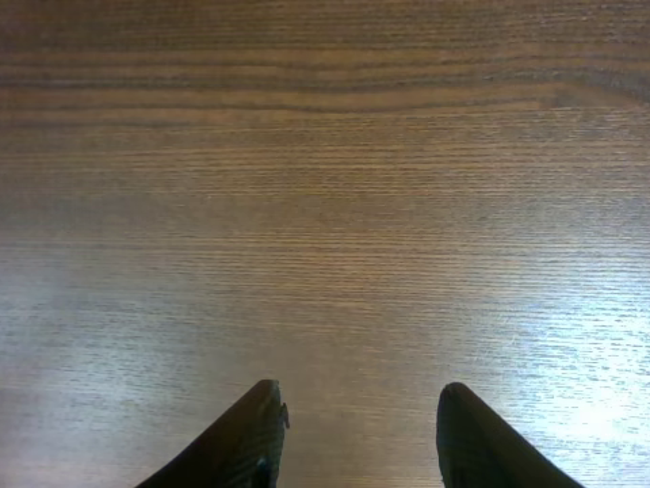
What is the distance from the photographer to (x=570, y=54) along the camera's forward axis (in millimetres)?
189

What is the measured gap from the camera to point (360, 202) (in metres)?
0.230

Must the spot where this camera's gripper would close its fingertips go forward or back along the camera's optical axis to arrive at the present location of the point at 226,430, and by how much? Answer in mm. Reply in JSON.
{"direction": "back", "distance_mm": 24}

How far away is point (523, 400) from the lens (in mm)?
246

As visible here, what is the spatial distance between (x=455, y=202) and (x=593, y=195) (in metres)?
0.067

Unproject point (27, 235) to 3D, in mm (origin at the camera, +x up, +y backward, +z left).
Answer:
(5, -276, 178)

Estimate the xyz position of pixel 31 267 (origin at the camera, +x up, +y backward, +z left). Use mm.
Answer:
(-15, -283, 179)

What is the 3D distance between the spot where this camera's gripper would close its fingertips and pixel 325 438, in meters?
0.207

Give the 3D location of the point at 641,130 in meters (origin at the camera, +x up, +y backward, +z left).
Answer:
(0.053, -0.192, -0.148)

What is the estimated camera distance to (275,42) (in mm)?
214

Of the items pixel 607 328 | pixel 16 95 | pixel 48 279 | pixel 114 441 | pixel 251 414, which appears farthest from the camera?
pixel 114 441

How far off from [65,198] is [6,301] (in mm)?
89

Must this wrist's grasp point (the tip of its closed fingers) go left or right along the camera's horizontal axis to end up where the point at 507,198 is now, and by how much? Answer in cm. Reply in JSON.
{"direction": "right", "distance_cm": 8.4}

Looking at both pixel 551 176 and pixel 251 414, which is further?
pixel 551 176

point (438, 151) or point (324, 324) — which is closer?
point (438, 151)

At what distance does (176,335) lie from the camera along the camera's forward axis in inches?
10.95

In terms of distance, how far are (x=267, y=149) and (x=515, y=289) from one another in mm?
150

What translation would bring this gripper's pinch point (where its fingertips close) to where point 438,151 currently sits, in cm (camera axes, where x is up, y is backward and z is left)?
(8.1, -11.9, -4.9)

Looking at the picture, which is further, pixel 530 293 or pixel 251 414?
pixel 530 293

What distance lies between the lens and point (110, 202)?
0.259 m

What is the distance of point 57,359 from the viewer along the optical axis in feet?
0.992

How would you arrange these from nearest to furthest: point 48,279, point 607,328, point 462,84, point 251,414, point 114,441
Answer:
point 251,414
point 462,84
point 607,328
point 48,279
point 114,441

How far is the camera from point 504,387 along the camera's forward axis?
24.6 centimetres

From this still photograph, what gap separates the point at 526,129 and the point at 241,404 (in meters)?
0.185

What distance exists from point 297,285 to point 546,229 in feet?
0.447

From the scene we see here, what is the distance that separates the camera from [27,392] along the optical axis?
31.7 centimetres

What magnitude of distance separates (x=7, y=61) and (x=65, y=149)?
52mm
